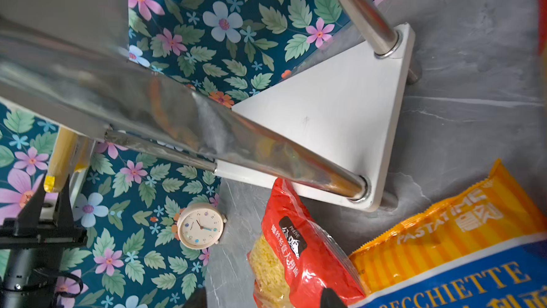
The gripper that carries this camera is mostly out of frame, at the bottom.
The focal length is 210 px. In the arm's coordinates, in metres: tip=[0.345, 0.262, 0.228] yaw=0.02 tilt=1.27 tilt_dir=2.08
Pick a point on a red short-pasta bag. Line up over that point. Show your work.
Red short-pasta bag: at (291, 256)
Going straight down, the gripper lands at: (423, 302)
Error right in the image ≈ -0.130 m
Error up in the image ≈ 0.054 m
Image right, in the arm's axes = (cos(yaw), sin(yaw)) = (cos(0.02), sin(0.02)) = (1.000, 0.020)
Image up, in the arm's axes = (-sin(yaw), cos(yaw)) = (-0.020, 1.000)
Move = error right × image right + error up × image up = -0.130 × (1.000, 0.020) + 0.054 × (-0.020, 1.000) = (-0.131, 0.051) m
New position = tip + move = (0.345, 0.262) + (-0.131, 0.051) = (0.214, 0.313) m
Distance to move = √((-0.131)² + 0.051²) = 0.141 m
Lined up already (within 0.02 m)? 0.141 ≥ 0.02, so no
